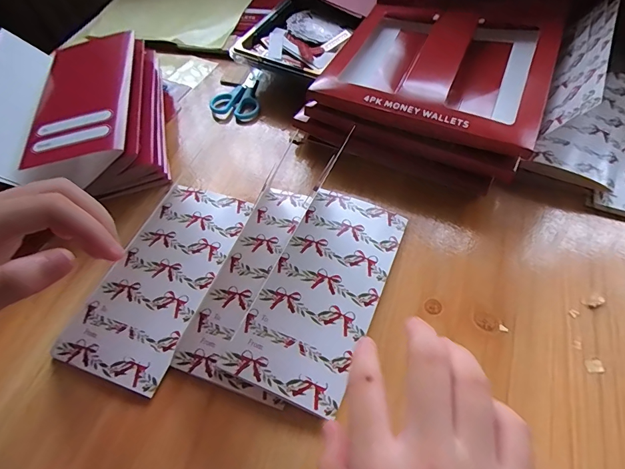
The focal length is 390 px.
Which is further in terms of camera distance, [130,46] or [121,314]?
[130,46]

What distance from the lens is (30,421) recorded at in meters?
0.26

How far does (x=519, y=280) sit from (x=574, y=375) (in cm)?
7.3

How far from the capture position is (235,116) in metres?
0.43

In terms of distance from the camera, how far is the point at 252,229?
33.2 centimetres

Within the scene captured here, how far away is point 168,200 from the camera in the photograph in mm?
353

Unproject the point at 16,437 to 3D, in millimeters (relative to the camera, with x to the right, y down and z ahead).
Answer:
(-191, 131, 250)

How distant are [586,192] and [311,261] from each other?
0.25m

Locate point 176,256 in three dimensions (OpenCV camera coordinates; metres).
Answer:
(-0.111, 0.018, 0.318)

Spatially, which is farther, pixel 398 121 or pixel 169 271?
pixel 398 121

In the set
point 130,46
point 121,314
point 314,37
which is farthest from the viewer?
point 314,37

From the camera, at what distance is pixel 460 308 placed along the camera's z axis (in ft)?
0.96

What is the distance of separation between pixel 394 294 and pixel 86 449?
9.01 inches

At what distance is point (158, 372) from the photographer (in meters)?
0.27

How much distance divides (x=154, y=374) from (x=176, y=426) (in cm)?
3.7

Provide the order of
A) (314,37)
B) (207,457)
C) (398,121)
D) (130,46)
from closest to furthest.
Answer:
(207,457), (398,121), (130,46), (314,37)

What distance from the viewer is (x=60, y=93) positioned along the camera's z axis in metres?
0.38

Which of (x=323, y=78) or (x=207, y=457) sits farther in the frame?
(x=323, y=78)

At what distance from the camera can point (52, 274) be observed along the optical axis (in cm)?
17.6

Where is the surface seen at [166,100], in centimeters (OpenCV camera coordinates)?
(-16.4, -15.1, 43.9)

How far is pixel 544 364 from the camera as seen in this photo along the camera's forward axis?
0.27 m

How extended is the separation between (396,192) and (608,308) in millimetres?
186

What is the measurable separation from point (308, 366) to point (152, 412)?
0.11m
